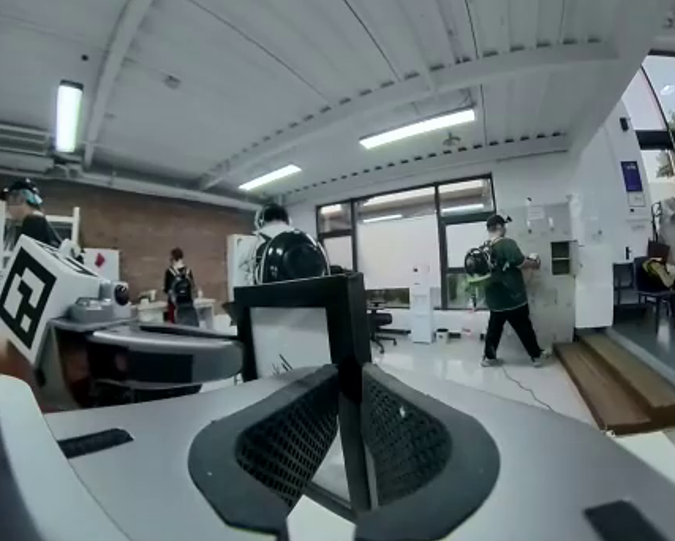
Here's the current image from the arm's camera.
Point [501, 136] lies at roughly 2.7 m from the camera.
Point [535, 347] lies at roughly 2.2 m from the camera.
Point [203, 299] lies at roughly 4.0 m from the camera.
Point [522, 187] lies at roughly 2.9 m from the camera.
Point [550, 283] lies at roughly 2.4 m from the camera.
